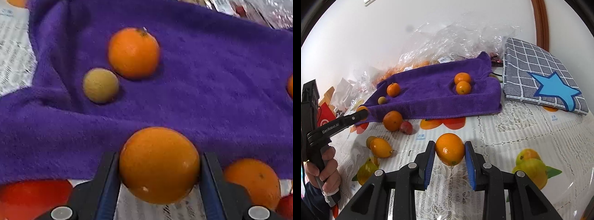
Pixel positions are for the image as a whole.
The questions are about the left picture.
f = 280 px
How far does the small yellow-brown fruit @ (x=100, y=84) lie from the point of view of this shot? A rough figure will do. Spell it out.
nineteen centimetres

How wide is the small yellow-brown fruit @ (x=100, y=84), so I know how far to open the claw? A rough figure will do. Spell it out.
three centimetres

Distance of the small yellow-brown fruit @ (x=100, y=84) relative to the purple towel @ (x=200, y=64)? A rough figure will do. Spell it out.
thirteen centimetres

